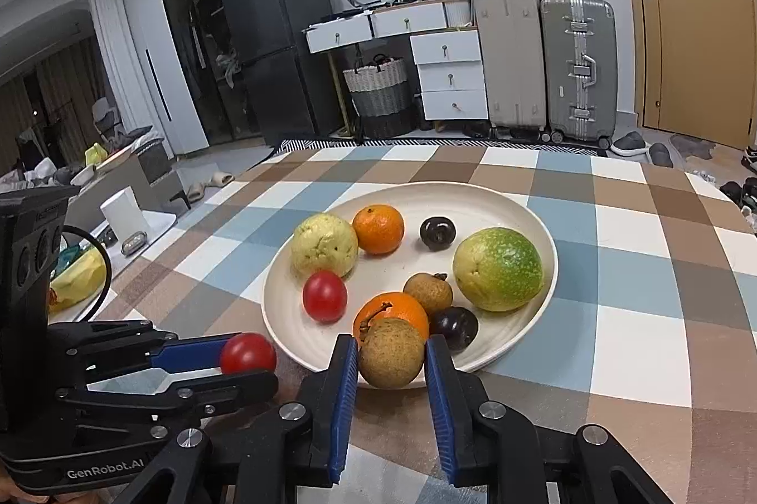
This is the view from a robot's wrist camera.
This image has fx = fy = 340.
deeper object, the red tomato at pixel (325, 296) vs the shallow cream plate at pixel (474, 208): shallow cream plate
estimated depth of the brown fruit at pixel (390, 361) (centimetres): 11.5
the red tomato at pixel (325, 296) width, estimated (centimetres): 2.8
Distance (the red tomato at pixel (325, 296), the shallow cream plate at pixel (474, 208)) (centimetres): 14.6
